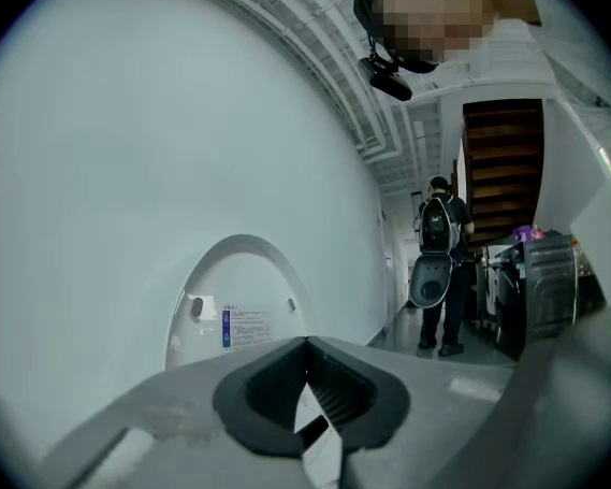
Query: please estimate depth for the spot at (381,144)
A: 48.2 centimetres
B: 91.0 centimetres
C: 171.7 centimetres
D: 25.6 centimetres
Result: C
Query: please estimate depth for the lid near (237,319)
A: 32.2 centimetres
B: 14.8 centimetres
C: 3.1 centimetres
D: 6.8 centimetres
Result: A
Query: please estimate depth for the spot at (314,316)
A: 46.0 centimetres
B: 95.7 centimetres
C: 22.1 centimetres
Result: A
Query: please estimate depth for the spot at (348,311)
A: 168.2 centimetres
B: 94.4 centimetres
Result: B
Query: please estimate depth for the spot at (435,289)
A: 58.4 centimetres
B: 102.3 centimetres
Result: B
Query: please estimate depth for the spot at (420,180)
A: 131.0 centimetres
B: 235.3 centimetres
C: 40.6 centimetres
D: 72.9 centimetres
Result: B
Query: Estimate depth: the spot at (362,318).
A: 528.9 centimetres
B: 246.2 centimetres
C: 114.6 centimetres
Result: C
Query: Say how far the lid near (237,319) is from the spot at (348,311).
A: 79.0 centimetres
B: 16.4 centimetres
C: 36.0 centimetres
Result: A
